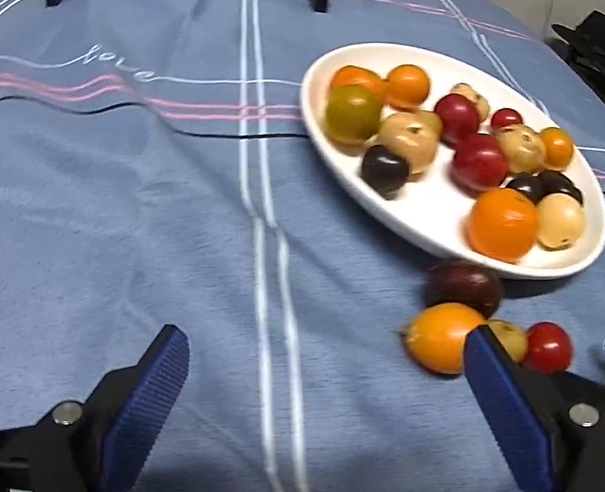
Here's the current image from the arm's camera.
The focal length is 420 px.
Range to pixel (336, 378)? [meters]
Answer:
Approximately 0.183 m.
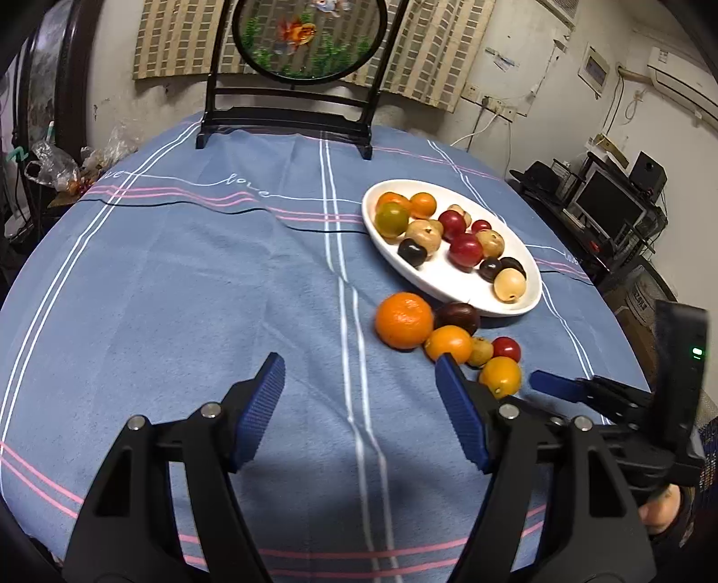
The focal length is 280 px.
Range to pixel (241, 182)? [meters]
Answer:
Approximately 0.318 m.
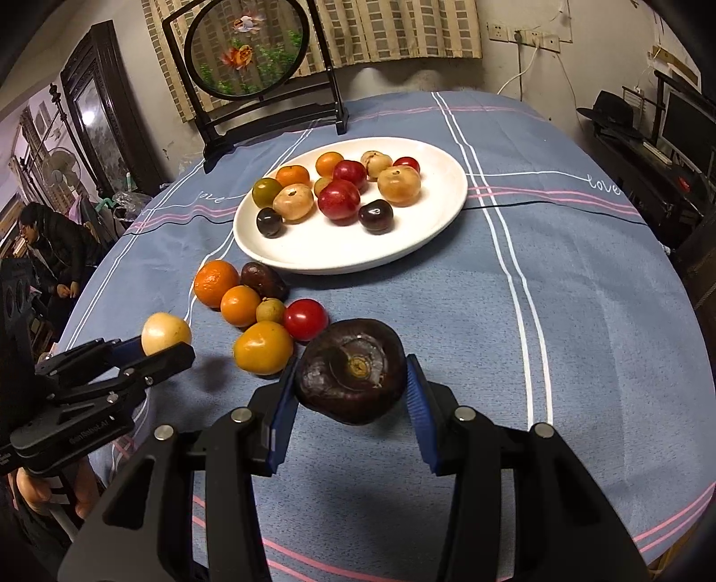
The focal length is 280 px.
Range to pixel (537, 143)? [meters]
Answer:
Approximately 0.312 m.
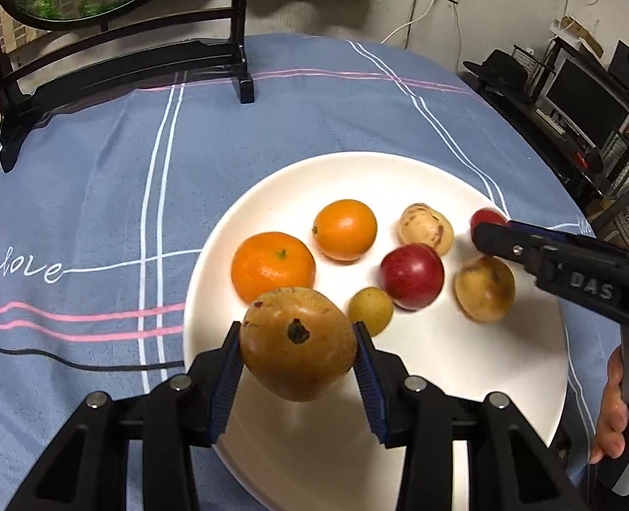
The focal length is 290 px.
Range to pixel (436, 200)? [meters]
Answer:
Approximately 0.216 m.
